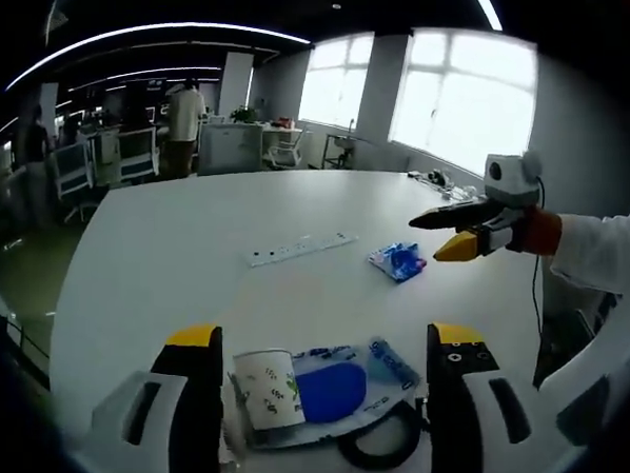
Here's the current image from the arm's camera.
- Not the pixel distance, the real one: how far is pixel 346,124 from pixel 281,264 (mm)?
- Approximately 3424 mm.
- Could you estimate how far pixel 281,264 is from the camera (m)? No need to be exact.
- Roughly 0.44 m from the viewpoint.
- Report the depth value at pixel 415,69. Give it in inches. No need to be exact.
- 79 in or so.
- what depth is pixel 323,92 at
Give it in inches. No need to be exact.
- It's about 137 in away.
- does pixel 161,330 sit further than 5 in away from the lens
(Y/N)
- Y
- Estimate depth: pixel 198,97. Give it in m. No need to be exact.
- That's 1.88 m.
